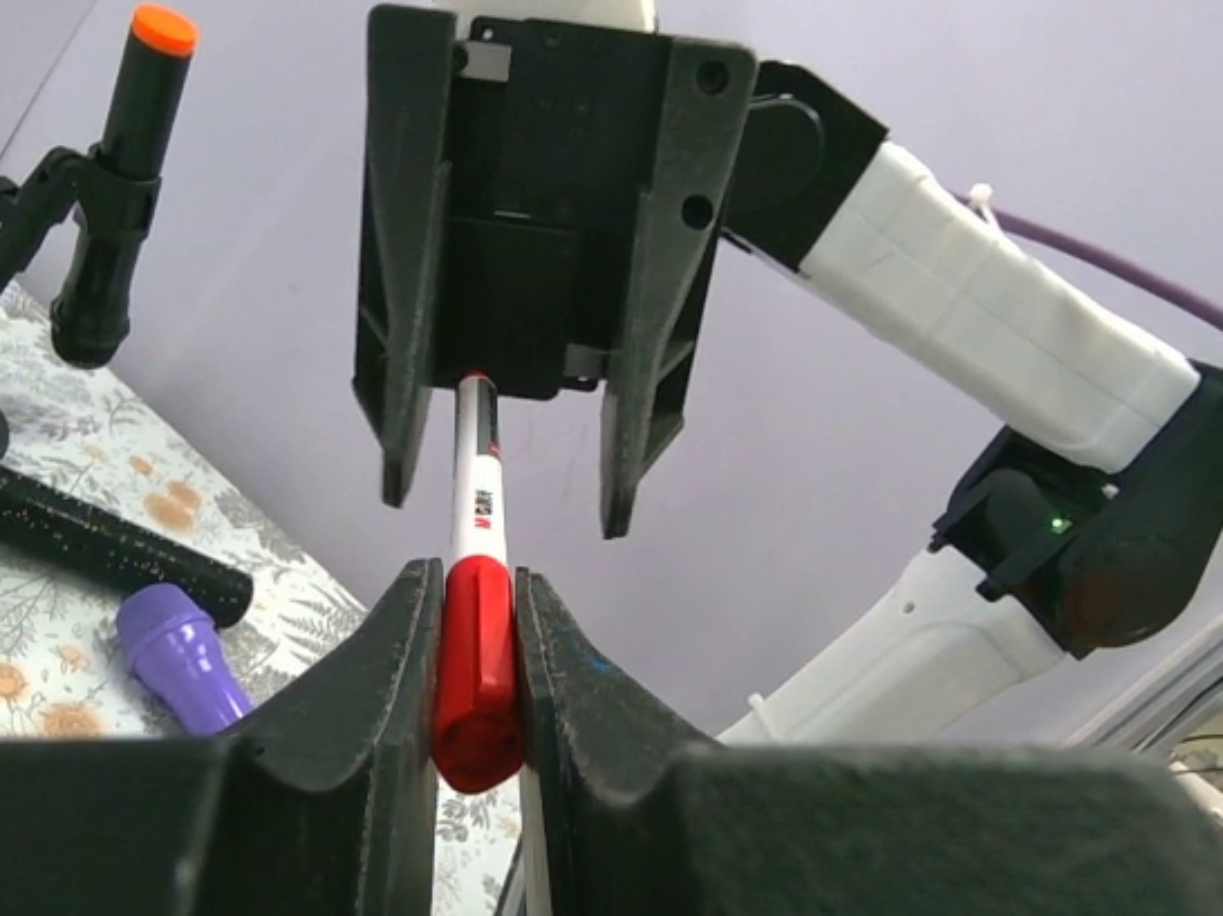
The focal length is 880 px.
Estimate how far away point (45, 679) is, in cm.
43.6
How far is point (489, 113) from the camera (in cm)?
22.8
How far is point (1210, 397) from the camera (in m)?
0.35
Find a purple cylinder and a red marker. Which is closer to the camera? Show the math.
Purple cylinder: at (164, 632), depth ≈ 46.6 cm
Red marker: at (478, 751), depth ≈ 11.0 cm
Compare the depths: 11.0 < 46.6
Closer: red marker
